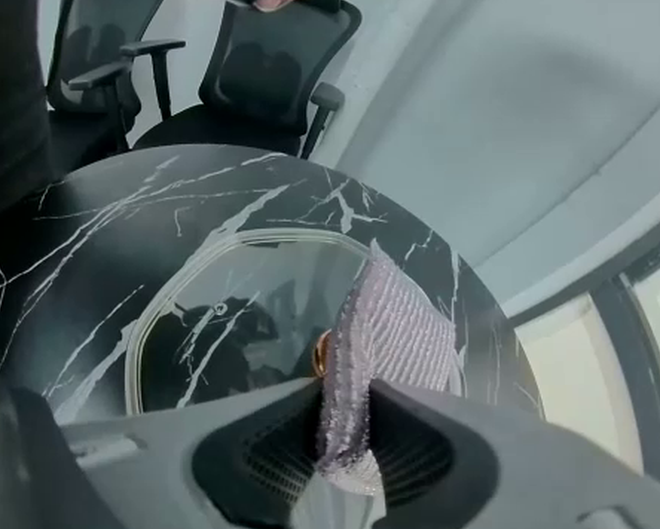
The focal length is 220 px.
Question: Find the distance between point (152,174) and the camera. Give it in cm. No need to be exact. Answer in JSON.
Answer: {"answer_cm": 22}

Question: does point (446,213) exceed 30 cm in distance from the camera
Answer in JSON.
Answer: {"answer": true}

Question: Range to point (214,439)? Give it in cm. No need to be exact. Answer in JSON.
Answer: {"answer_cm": 5}

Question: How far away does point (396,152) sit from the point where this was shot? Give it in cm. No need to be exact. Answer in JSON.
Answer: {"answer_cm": 73}

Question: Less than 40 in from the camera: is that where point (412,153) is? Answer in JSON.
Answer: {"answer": true}

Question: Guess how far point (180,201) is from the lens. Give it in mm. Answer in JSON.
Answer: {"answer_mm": 217}

